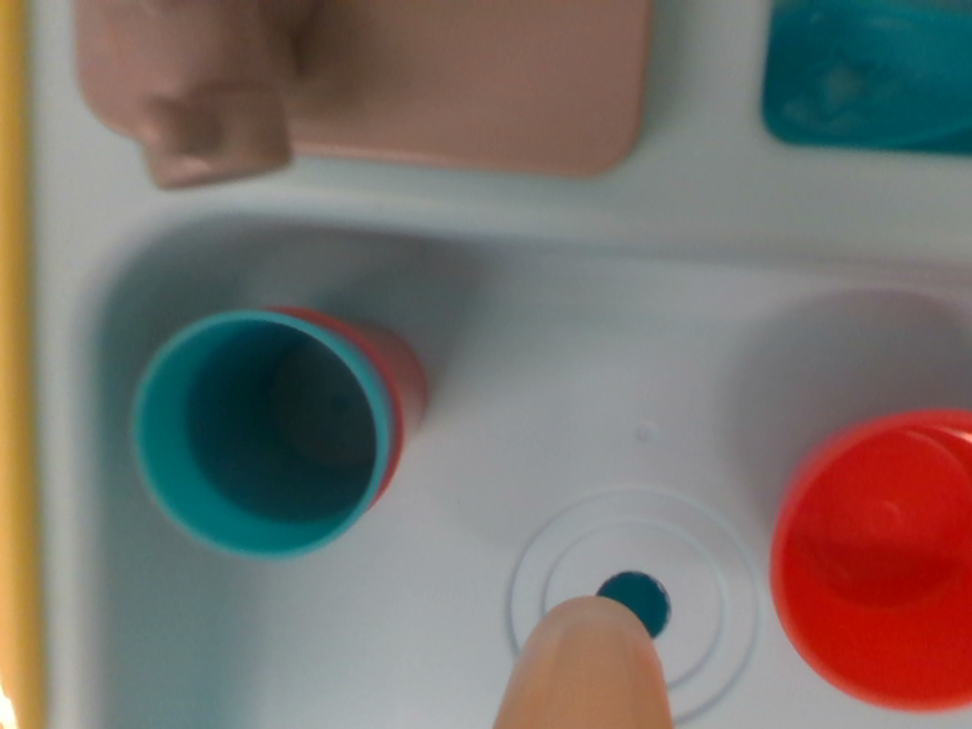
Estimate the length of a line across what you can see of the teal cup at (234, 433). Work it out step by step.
Real size: about 4.2 cm
Endpoints: (135, 433), (395, 433)
Size in the image = 395 - 135 = 260 px
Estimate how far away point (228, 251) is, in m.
0.211
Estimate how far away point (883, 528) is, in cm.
24.8
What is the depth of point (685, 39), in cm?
17.4
